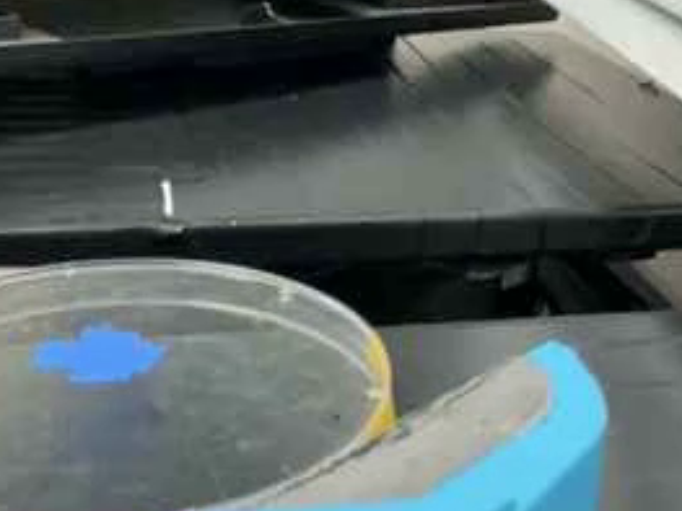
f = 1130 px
The distance from the camera to the point at (84, 252) is 30 cm.
The distance from the camera to the point at (245, 250) is 30 cm.
Going straight from the point at (29, 164) to the point at (245, 250) covers 8 cm.
The z-distance from the camera to the point at (628, 359) is 22 cm.
The point at (102, 237) sits 30 cm from the camera.
From the camera's viewpoint, the farther of the point at (421, 84) and the point at (29, 164) is the point at (421, 84).
As the crow flies, the point at (84, 252) to the point at (421, 84) is 19 cm.
Looking through the camera, the point at (341, 89) is about 43 cm away.
